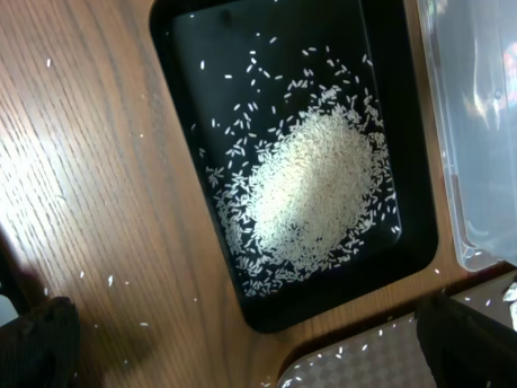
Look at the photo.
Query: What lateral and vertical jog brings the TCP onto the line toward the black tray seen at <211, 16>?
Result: Shift 2.6cm left and 6.6cm up.
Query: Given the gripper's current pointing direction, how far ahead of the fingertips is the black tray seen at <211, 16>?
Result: About 23.5cm along the axis.
